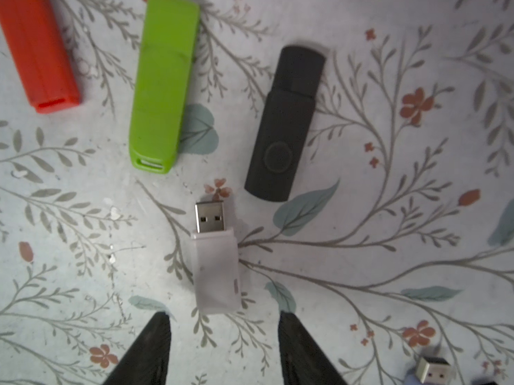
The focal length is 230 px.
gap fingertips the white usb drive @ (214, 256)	2.7 centimeters
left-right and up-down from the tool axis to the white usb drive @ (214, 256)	left: 0.5 centimeters, then up: 2.0 centimeters
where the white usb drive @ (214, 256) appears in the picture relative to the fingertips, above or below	above
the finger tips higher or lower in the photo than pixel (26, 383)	higher
